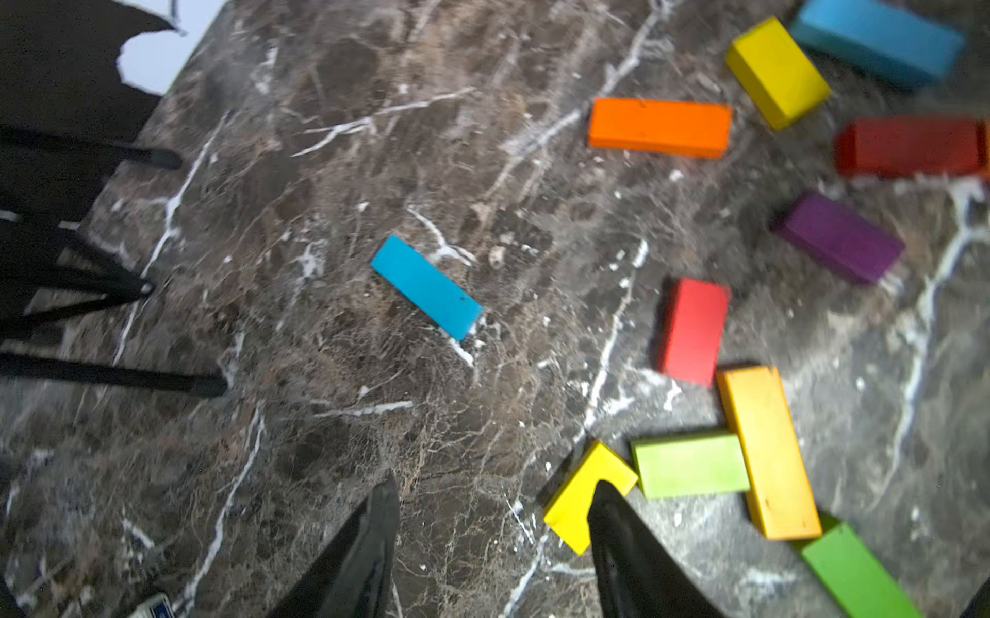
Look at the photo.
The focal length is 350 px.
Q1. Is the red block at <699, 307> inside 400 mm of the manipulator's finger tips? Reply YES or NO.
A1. YES

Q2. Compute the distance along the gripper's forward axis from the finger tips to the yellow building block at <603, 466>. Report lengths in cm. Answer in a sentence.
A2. Looking down the gripper's axis, the fingertips are behind the yellow building block at <603, 466> by 9.0 cm.

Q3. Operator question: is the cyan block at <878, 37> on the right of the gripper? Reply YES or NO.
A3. YES

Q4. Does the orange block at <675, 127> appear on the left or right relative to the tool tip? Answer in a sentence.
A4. To center on the orange block at <675, 127>, the arm must translate right.

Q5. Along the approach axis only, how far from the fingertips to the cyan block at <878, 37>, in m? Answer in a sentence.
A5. The fingertips would draw level with the cyan block at <878, 37> after a forward move of 0.202 m.

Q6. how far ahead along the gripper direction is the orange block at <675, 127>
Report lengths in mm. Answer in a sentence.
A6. Along where the gripper points, the separation between its tips and the orange block at <675, 127> is 198 mm.

